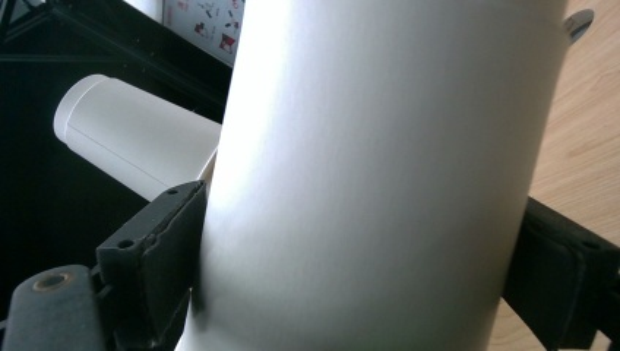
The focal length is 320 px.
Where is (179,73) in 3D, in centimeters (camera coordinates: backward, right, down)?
(-163.5, -67.3, -52.3)

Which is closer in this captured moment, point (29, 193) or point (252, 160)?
point (252, 160)

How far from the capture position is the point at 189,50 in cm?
163.0

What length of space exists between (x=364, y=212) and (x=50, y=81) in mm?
1716

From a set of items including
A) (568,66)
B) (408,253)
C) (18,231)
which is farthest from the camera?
(18,231)

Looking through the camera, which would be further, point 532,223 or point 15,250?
point 15,250

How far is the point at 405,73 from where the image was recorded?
52mm

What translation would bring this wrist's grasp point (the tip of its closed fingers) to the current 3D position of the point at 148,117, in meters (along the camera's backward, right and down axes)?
(-0.105, -0.119, -0.046)

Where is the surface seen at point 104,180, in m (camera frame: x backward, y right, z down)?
(-1.313, -0.852, 0.023)

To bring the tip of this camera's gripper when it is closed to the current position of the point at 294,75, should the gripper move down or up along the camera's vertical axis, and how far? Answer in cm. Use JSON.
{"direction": "up", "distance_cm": 2.5}

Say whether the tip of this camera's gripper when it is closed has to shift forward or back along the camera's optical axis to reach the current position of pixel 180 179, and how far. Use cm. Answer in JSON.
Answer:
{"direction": "forward", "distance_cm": 10.0}

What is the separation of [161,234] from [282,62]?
0.043m

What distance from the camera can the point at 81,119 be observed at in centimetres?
21.2

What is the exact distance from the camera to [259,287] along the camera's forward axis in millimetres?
62

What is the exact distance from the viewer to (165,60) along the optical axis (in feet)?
5.394

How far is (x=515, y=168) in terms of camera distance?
0.061 meters

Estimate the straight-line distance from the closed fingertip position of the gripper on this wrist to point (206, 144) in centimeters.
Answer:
13.8

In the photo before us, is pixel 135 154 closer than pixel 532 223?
No

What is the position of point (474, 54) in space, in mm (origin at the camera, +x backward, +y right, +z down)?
(-52, 27, -20)

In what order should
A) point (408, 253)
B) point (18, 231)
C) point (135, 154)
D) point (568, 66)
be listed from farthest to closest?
point (18, 231) > point (568, 66) > point (135, 154) > point (408, 253)

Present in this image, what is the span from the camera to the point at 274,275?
60mm

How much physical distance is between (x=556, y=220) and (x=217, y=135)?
0.668 ft

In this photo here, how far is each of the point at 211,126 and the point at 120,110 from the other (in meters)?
0.060

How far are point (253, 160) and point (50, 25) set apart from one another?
1.746m

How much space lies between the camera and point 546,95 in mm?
60

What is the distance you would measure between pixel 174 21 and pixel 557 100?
1.839 meters

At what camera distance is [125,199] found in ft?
4.336
